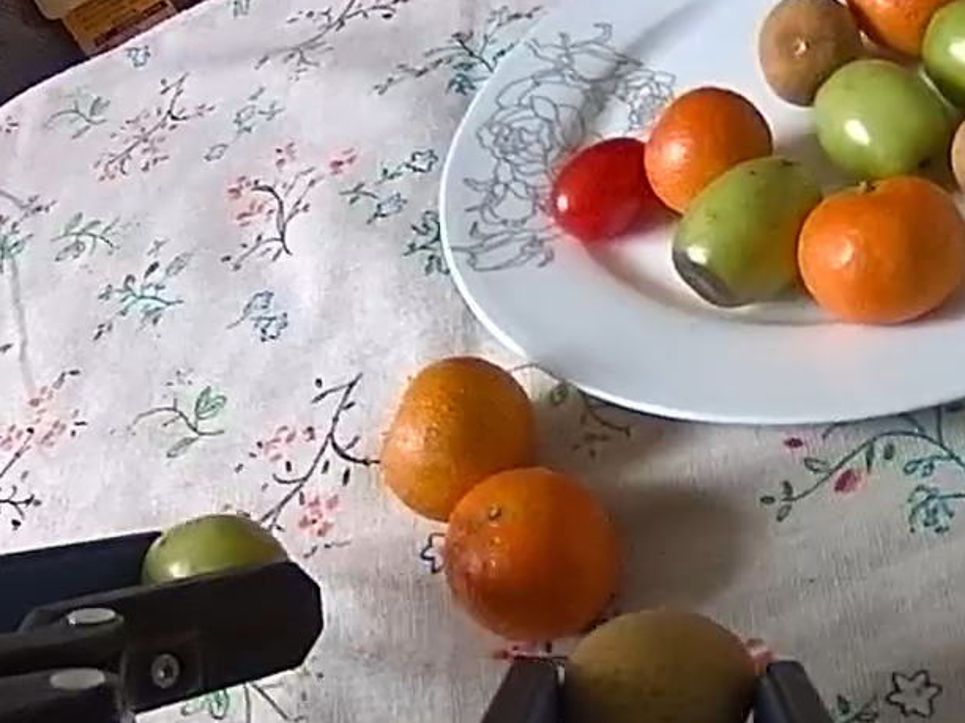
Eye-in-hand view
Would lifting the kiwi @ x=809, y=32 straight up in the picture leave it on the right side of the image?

yes

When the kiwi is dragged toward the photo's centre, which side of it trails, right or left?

right

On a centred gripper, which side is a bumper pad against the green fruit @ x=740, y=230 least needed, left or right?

left

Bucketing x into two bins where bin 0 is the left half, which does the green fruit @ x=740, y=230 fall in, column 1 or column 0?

column 1

